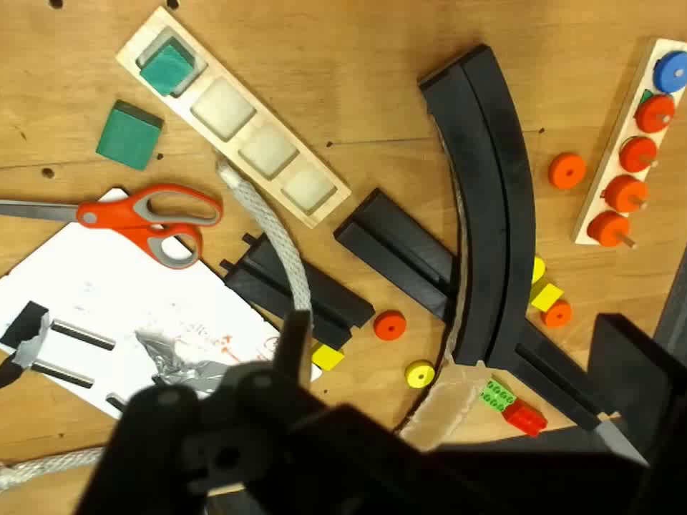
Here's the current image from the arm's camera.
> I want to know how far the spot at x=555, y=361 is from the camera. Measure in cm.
68cm.
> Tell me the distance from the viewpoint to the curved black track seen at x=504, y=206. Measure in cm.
50cm.
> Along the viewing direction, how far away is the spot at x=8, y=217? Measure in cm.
45cm.
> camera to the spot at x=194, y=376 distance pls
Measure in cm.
57cm.
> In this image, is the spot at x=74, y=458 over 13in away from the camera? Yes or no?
Yes.
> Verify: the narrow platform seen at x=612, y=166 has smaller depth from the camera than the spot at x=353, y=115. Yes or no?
No.
